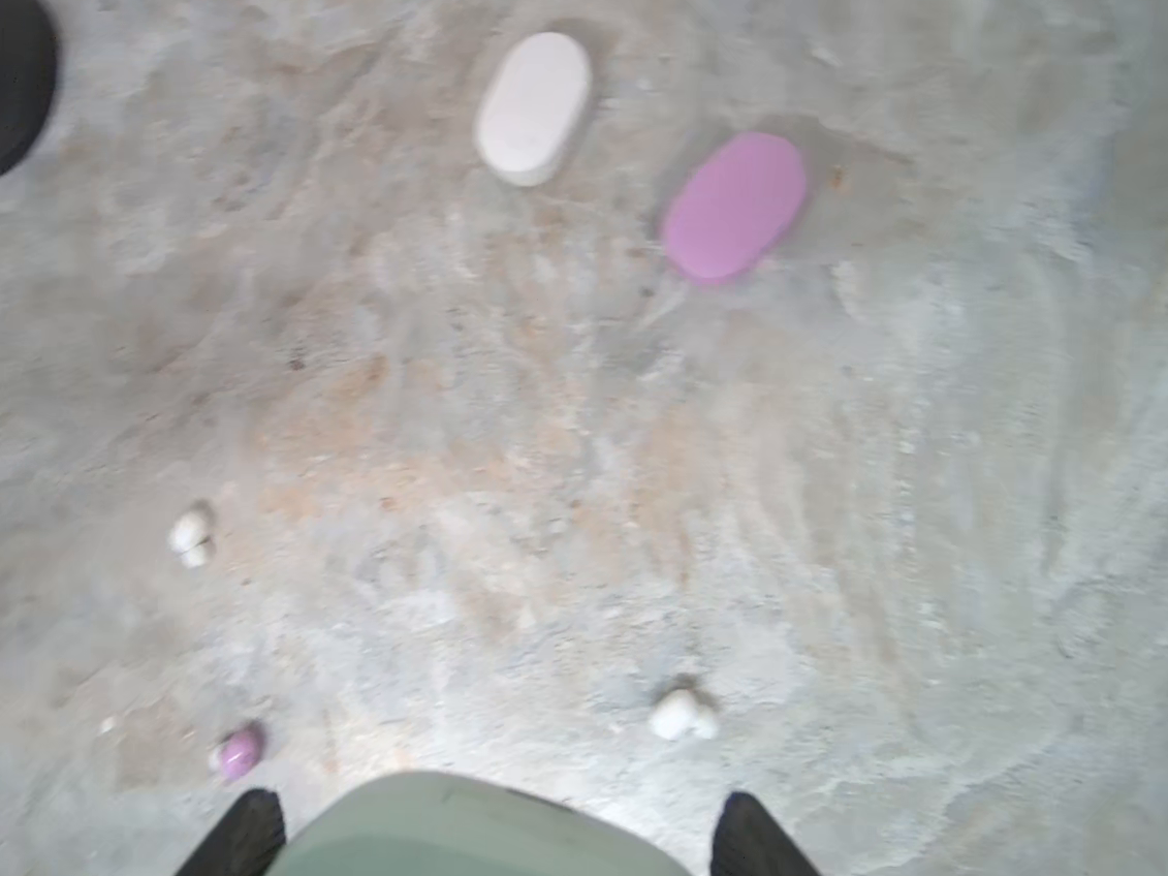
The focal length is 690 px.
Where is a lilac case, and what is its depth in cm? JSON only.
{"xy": [737, 204], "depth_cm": 27.8}
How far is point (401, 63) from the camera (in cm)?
35.1
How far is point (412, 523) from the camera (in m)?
0.337
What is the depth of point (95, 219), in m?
0.403
